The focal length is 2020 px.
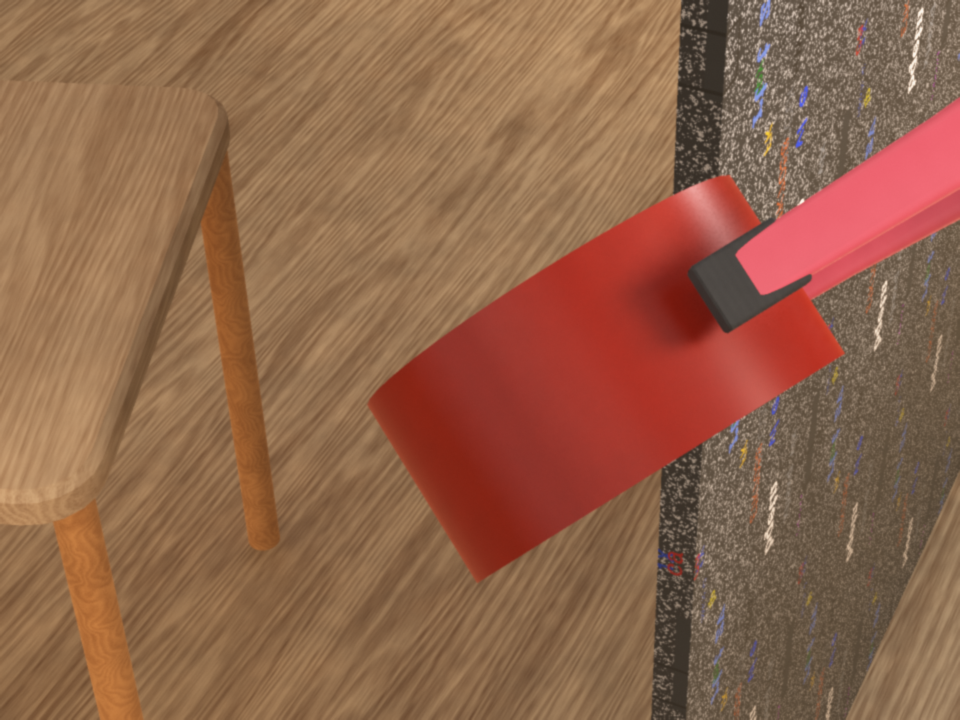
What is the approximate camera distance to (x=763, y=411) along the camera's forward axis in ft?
3.454

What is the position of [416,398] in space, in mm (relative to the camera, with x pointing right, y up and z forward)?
(-14, -8, 438)

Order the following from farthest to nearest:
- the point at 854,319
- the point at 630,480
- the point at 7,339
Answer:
the point at 7,339, the point at 854,319, the point at 630,480

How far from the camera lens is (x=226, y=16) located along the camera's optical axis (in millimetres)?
2462

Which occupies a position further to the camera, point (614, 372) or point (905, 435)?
point (905, 435)

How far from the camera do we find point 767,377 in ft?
1.395

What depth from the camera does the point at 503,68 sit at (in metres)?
2.358

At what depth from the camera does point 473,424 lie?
430mm

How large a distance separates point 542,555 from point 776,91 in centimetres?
92.2

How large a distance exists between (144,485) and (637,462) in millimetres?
1477

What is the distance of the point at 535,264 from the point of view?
2079 millimetres

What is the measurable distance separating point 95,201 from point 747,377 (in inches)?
41.08

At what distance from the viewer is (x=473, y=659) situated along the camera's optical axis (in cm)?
168.4

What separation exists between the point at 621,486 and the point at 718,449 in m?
0.577

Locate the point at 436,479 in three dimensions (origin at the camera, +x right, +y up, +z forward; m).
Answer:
(-0.010, -0.026, 0.445)

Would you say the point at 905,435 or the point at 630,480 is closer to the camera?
the point at 630,480

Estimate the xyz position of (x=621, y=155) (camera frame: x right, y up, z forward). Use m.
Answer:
(0.155, 0.225, 2.220)

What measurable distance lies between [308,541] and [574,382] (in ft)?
4.567

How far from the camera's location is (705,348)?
0.422 metres

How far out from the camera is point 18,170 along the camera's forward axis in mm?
1439

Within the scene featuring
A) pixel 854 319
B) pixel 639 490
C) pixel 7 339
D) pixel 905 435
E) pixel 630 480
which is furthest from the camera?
pixel 639 490

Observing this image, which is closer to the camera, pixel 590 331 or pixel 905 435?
pixel 590 331

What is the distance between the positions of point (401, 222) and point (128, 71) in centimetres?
45.0
